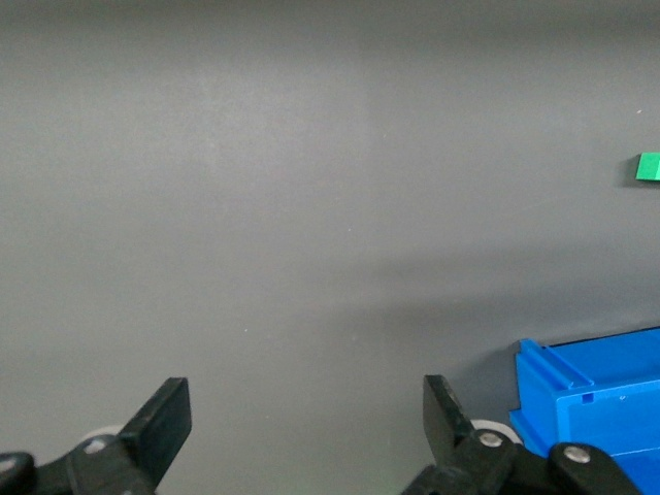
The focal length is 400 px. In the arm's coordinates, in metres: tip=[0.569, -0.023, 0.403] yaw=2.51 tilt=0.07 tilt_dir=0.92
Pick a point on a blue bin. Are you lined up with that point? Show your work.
Blue bin: at (590, 392)
Spot straight below the gripper: (326, 249)
Offset right in the picture ≈ 0.293 m
Offset up in the picture ≈ -0.145 m
Picture right, in the arm's axes = (cos(yaw), sin(yaw)) = (cos(2.51), sin(2.51)) = (-0.807, 0.590)
Picture up, in the arm's axes = (-sin(yaw), cos(yaw)) = (-0.590, -0.807)
Move = offset right * picture right + offset up * picture up = 0.293 * (-0.807, 0.590) + (-0.145) * (-0.590, -0.807) = (-0.151, 0.290) m
Goal = tip + move = (0.569, -0.023) + (-0.151, 0.290) = (0.418, 0.267) m
Distance to move = sqrt((-0.151)^2 + 0.290^2) = 0.327 m
Lined up (within 0.02 m)? 0.327 >= 0.02, so no
